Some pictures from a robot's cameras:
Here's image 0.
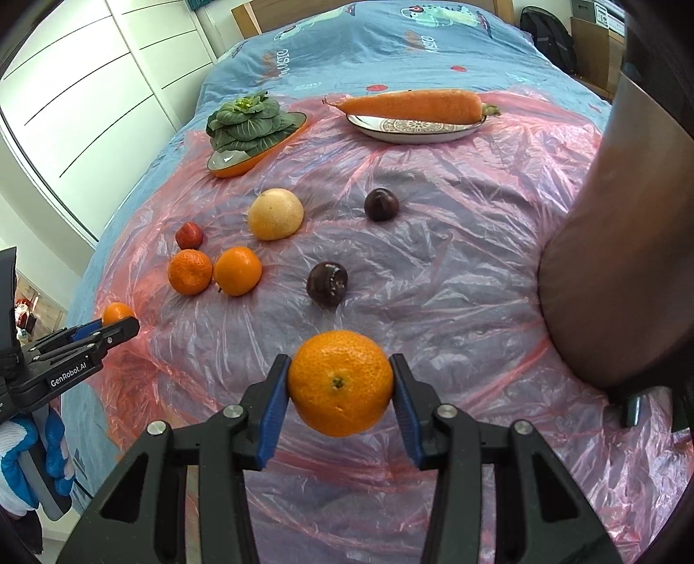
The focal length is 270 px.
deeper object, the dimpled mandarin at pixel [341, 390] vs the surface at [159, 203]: the surface at [159, 203]
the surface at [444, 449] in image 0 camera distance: 6.3 cm
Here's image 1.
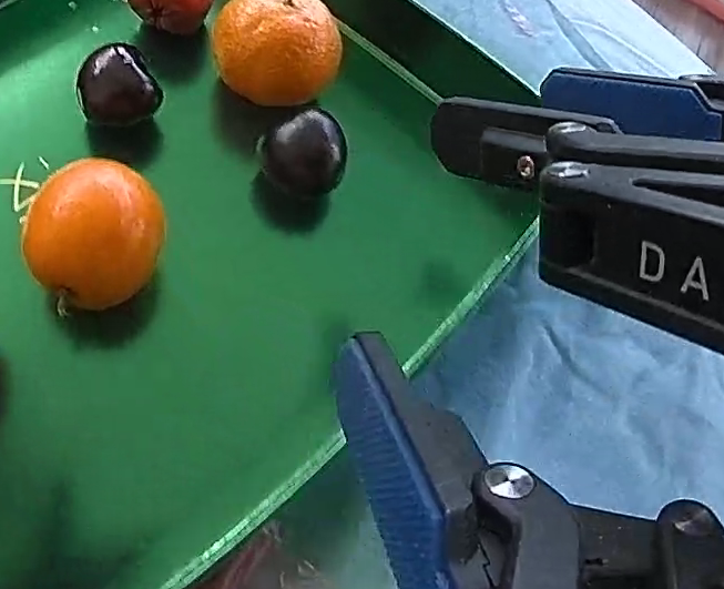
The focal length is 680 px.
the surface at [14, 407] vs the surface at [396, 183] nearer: the surface at [14, 407]
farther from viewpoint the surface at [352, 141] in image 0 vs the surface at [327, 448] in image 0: the surface at [352, 141] in image 0
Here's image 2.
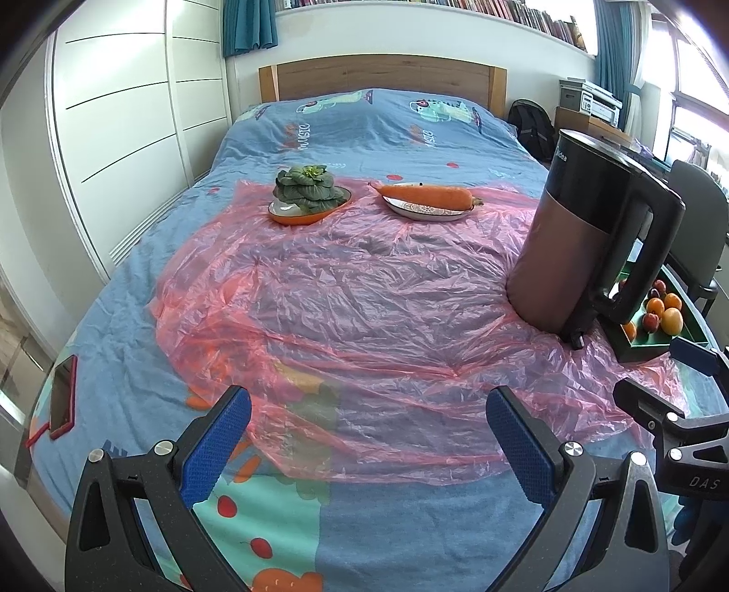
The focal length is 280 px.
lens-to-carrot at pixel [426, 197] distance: 50.4 cm
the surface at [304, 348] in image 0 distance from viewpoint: 10.9 cm
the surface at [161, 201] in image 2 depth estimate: 95.6 cm
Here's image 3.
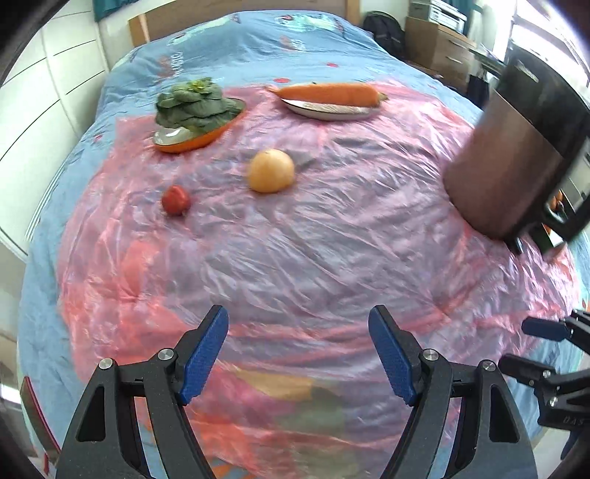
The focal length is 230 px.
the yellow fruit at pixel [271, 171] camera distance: 22.5 cm
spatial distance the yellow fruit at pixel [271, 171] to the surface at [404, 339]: 20.0 cm
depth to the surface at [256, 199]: 23.0 cm
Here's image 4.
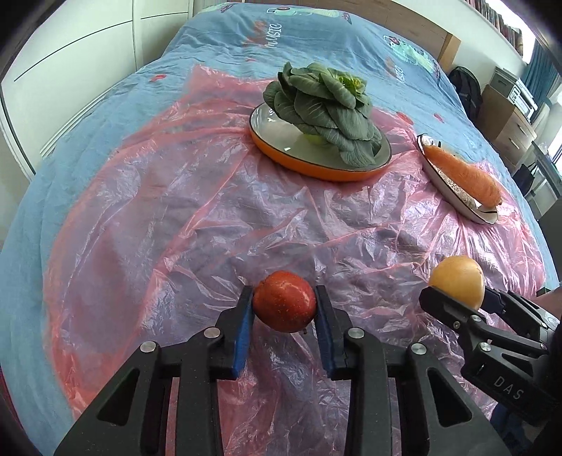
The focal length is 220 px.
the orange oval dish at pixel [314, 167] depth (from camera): 18.3 cm
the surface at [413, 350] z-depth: 6.2 cm
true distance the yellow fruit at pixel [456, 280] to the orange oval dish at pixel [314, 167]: 14.8 cm
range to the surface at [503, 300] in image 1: 22.6 cm
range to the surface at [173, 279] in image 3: 18.2 cm
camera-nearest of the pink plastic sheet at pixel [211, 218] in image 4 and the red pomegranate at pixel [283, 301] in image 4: the red pomegranate
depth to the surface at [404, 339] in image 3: 7.9 cm
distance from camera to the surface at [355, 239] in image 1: 22.2 cm
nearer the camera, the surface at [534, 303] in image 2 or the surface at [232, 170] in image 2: the surface at [534, 303] in image 2
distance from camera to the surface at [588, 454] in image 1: 20.9 cm
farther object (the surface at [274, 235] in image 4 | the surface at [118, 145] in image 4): the surface at [118, 145] in image 4
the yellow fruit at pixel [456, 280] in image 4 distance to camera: 10.8 cm
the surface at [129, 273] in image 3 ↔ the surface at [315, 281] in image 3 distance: 17.9 cm
